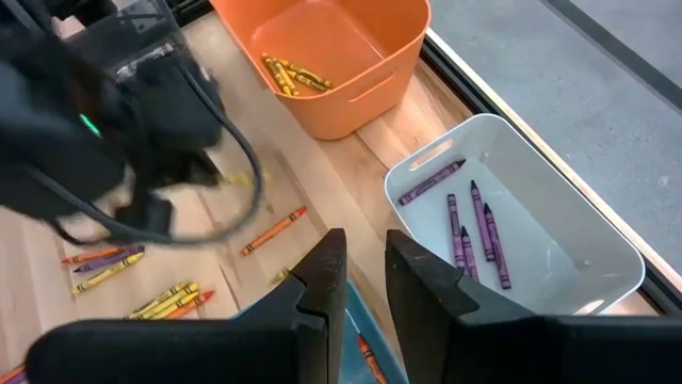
[request] If you stretched a string from the spot at (467, 73) straight to the spot at (568, 207), how long would it be (centimetres)?
[reply] 21 cm
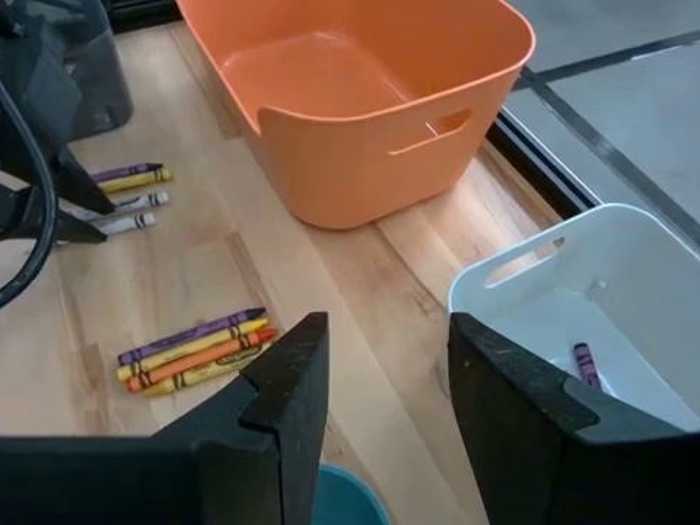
[request] If you stretched a string from the spot at (398, 134) straight to the spot at (350, 124), how long would it be (centimetres)?
[reply] 4 cm
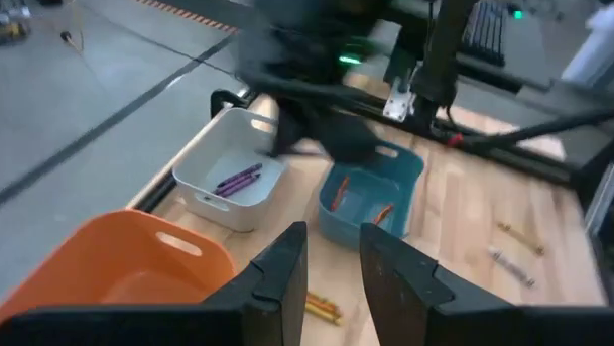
[request] If you stretched a string from the spot at (72, 302) straight to the spot at (493, 190), how long would it be (centimetres)?
[reply] 72 cm
